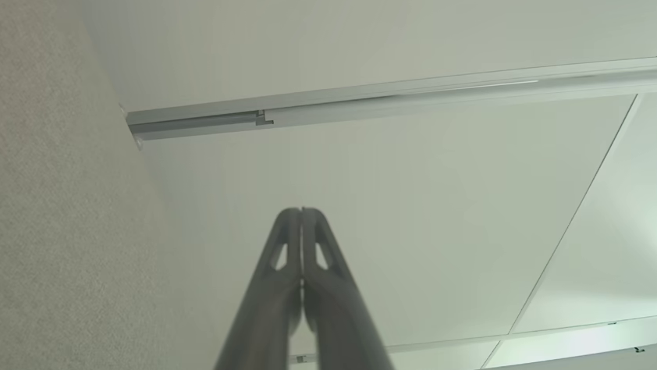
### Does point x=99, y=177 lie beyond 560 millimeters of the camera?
no

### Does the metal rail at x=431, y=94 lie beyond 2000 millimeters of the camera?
no

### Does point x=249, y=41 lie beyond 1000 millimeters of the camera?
no

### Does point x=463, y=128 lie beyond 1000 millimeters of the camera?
no

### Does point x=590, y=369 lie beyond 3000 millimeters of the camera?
no

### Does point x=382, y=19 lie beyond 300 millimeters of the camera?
yes

